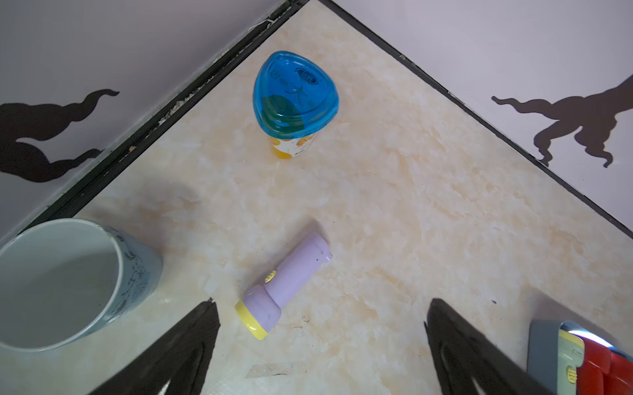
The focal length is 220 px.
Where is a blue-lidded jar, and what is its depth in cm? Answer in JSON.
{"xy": [295, 98], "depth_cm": 23.6}
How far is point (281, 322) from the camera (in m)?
0.27
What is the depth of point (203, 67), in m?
0.38
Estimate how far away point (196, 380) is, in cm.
8.3
